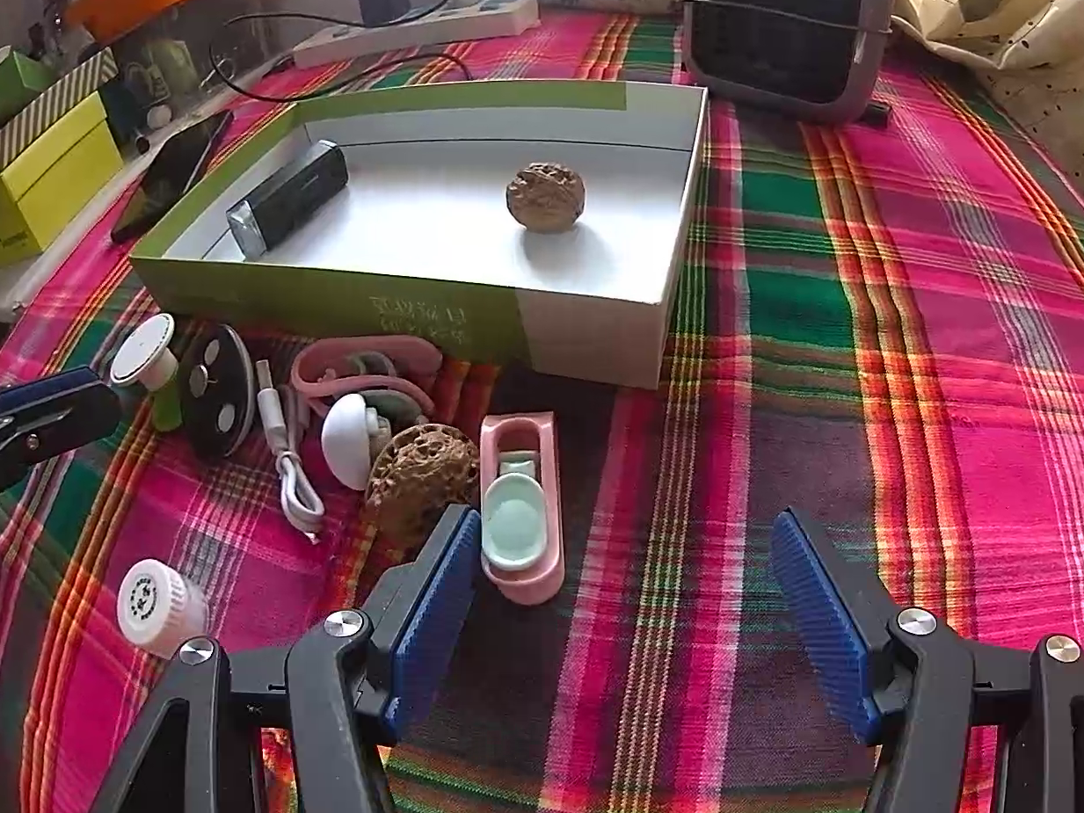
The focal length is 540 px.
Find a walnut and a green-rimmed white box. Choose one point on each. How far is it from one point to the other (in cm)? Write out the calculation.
Walnut: at (542, 194), depth ≈ 19.2 cm
Green-rimmed white box: at (419, 250), depth ≈ 20.5 cm
Gap in the image plane ≈ 5.5 cm
Depth gap = 20.5 - 19.2 = 1.3 cm
Straight-line distance = √(gap in the image plane² + depth gap²) = √(5.5² + 1.3²) = 5.7 cm
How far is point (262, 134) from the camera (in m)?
0.23
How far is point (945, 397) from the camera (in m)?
0.16
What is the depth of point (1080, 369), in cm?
16.3
